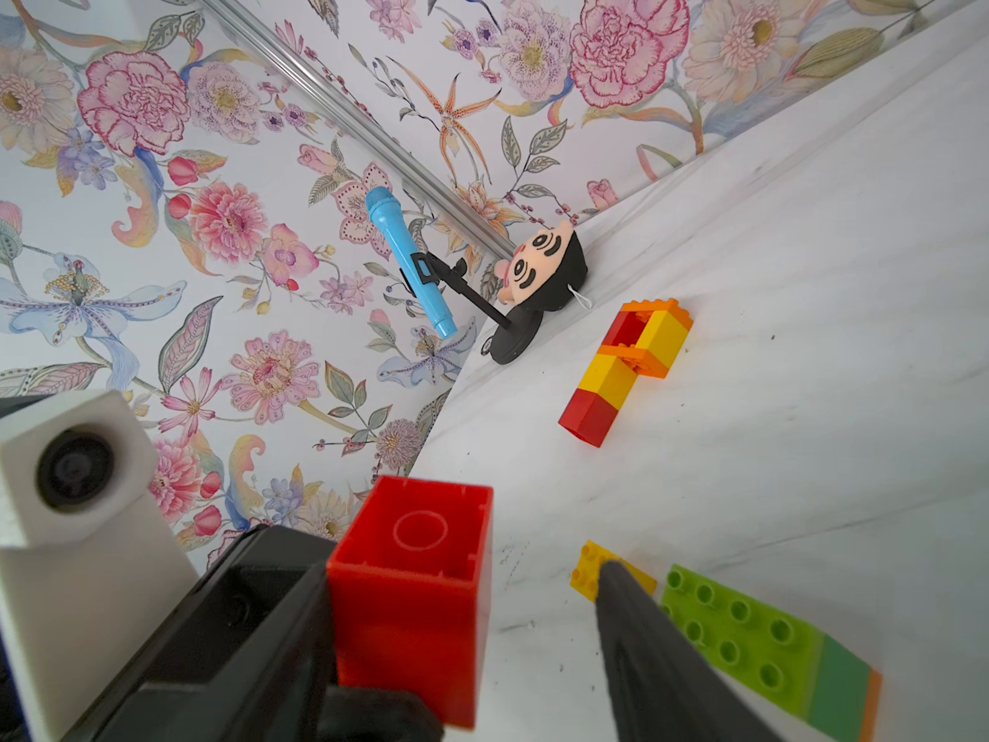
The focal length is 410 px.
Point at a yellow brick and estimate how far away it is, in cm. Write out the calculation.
Location: (610, 377)
Endpoints: (588, 367), (629, 390)
Span in pixels = √((629 − 588)² + (390 − 367)²) = 47 px
Real span ≈ 4.3 cm
Distance = focal length × real span / span in pixels = 410 × 4.3 / 47 = 37.5 cm
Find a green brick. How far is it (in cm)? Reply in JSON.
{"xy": [762, 645], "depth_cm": 16.9}
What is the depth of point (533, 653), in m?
0.326
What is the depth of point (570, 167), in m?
0.672
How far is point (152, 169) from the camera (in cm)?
68.4
